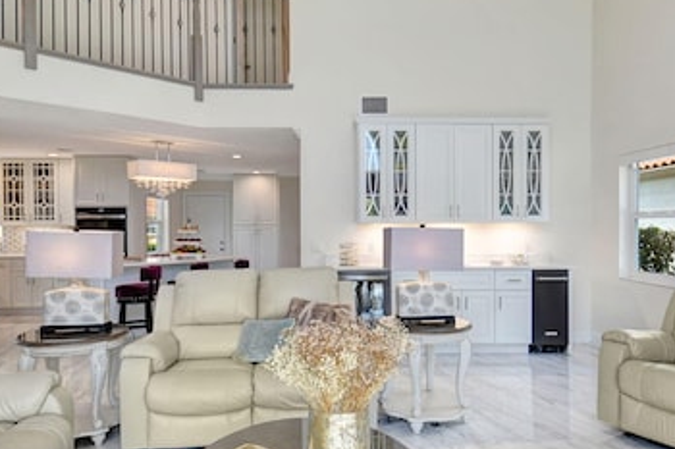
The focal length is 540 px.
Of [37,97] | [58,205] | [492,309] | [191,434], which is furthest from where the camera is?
[58,205]

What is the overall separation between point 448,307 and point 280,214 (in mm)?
7466

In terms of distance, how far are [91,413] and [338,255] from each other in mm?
2971

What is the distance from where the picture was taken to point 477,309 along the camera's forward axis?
566 cm

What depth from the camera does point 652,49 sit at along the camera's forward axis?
5.02 metres

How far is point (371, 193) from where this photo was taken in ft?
19.1

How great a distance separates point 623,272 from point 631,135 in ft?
4.54

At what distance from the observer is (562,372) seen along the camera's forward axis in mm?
4974

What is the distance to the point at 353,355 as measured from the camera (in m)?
1.54

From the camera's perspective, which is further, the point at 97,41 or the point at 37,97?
the point at 97,41

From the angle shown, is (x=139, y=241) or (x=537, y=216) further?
(x=139, y=241)

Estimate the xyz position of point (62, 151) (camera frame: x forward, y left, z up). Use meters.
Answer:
(8.19, 4.02, 1.07)

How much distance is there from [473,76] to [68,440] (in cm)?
526

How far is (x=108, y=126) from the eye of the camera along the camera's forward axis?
18.6ft

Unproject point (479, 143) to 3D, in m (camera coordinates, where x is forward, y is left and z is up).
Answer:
(5.83, -1.54, 0.87)

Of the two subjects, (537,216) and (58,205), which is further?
(58,205)

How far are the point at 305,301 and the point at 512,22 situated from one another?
4.31m

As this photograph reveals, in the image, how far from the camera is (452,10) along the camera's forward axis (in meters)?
6.13

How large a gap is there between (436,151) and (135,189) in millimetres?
5350

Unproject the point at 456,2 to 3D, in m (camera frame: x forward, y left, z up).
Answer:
(6.13, -1.35, 2.50)

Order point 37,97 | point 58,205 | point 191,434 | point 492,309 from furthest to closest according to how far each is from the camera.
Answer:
point 58,205 → point 492,309 → point 37,97 → point 191,434

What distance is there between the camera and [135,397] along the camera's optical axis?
126 inches

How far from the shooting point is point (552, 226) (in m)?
6.07
